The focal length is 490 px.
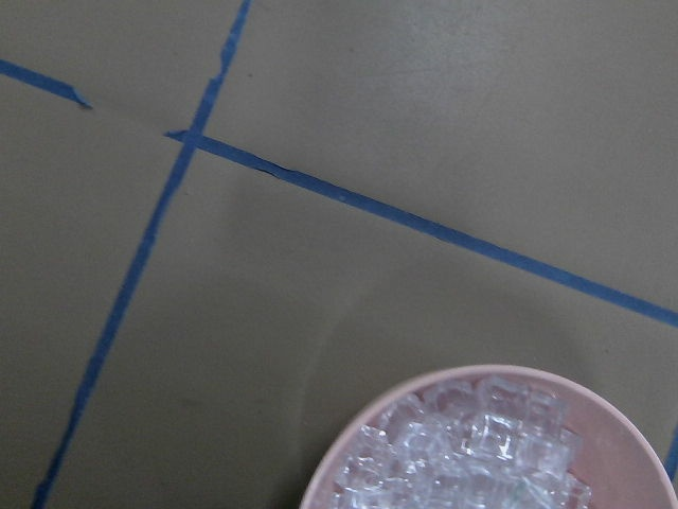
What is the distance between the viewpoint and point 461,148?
357mm

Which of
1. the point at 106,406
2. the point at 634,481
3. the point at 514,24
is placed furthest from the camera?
the point at 514,24

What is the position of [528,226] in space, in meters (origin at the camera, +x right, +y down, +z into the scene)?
(0.137, -0.019, 0.357)

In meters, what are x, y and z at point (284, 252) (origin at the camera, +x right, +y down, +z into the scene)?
(-0.040, 0.000, 0.348)

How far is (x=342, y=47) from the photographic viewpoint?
35.7 cm

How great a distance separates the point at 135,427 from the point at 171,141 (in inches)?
7.91

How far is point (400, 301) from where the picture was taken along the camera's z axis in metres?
0.35

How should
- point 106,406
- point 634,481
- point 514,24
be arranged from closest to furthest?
point 634,481
point 106,406
point 514,24

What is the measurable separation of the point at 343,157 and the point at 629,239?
0.717 feet

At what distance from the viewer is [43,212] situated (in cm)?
34.1

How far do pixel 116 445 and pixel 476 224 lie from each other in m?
0.30

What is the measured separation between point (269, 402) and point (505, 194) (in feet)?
0.74

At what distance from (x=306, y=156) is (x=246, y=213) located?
60 millimetres

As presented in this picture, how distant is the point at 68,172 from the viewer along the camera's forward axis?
0.34 meters

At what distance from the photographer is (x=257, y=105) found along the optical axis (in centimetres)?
35.2

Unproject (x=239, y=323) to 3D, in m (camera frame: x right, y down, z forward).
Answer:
(-0.070, 0.050, 0.344)

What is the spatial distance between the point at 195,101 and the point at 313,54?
0.09m

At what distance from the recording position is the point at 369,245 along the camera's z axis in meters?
0.35

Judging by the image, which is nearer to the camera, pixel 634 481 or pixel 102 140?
pixel 634 481

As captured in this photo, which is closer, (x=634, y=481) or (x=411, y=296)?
(x=634, y=481)

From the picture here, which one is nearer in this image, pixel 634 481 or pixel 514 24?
pixel 634 481

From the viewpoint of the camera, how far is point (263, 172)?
0.35 meters

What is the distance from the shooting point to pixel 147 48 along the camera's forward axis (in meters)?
0.35
